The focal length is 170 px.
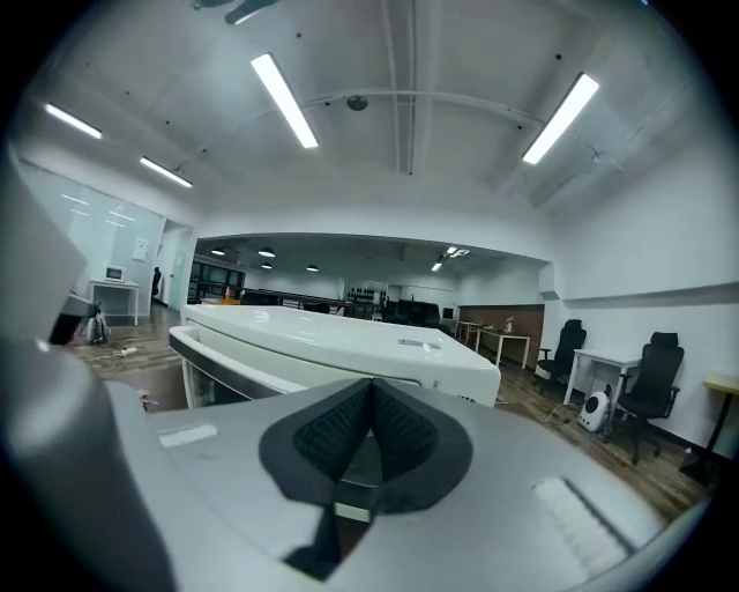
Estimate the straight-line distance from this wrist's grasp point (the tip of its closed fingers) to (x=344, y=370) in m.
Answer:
0.04

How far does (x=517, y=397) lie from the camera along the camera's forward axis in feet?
5.88

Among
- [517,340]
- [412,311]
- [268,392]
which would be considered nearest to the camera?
[268,392]

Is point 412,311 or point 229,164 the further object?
point 229,164

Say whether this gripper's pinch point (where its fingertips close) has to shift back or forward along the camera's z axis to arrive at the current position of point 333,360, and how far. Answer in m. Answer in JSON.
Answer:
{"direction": "forward", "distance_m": 0.039}

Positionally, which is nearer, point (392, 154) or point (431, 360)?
point (431, 360)

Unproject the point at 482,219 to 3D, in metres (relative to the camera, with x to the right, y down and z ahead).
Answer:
(1.790, -1.199, 2.399)

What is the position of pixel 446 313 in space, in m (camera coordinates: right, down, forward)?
(1.902, 0.510, 4.165)

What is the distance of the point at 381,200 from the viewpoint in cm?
262.2

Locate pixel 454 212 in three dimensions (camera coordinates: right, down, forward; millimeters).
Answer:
(1330, -1296, 2469)

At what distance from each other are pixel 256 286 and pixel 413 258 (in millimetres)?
4218

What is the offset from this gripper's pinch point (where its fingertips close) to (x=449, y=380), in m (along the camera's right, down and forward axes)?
(0.072, 0.019, 0.021)

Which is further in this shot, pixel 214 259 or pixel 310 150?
pixel 214 259

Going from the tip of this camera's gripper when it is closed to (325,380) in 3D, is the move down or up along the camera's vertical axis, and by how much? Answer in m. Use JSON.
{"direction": "down", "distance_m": 0.025}

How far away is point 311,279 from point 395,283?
2069 millimetres

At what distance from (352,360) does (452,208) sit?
3.02 metres

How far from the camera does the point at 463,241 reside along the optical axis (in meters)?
2.44

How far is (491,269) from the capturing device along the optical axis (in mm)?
3941

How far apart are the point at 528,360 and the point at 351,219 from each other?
451.5 cm

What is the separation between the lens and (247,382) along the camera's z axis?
0.423ft

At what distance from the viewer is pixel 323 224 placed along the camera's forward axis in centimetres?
273.0

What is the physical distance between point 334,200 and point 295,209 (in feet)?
2.45

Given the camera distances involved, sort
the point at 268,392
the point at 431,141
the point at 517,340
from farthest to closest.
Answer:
1. the point at 517,340
2. the point at 431,141
3. the point at 268,392

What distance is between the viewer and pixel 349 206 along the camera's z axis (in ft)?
8.80

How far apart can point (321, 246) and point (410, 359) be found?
4.45 metres

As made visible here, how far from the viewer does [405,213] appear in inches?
101.24

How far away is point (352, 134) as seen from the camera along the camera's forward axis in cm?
202.5
